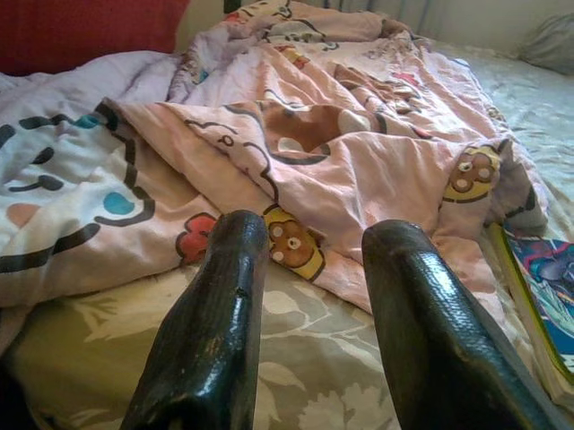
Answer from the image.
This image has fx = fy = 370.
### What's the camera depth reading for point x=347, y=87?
Its depth is about 695 millimetres.

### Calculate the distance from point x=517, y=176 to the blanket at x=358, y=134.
Looks like 186 millimetres.

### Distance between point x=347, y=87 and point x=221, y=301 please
Roughly 697 millimetres.

